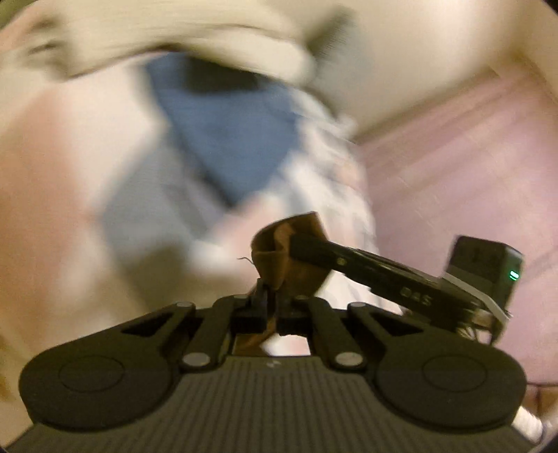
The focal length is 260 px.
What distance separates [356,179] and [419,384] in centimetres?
113.2

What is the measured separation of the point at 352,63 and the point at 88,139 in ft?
3.312

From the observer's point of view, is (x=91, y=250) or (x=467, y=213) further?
(x=467, y=213)

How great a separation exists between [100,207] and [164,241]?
71 millimetres

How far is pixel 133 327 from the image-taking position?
0.240 feet

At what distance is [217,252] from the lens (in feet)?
0.930

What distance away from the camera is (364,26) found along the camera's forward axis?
837mm

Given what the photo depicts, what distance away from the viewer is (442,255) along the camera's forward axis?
1.574m

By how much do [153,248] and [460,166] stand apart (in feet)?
6.504

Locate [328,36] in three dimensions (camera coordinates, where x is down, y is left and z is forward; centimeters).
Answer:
(-71.6, -20.2, 79.9)

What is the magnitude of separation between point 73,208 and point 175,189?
111 millimetres

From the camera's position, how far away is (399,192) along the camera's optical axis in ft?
5.680

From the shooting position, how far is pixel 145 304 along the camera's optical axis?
204mm

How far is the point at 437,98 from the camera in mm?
1545

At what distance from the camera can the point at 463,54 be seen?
1082 mm

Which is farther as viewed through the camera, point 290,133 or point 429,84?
point 429,84

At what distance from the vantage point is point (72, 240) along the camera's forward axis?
0.162 metres

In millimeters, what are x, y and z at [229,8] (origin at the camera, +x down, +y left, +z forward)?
(-288, 61, 258)

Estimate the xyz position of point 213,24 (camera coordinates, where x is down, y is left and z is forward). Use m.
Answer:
(-0.251, 0.078, 0.251)

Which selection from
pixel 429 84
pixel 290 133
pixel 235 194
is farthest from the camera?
pixel 429 84

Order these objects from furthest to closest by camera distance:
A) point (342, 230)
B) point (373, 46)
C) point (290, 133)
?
1. point (373, 46)
2. point (342, 230)
3. point (290, 133)

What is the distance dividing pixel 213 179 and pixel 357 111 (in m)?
1.485

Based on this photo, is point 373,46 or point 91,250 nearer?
point 91,250
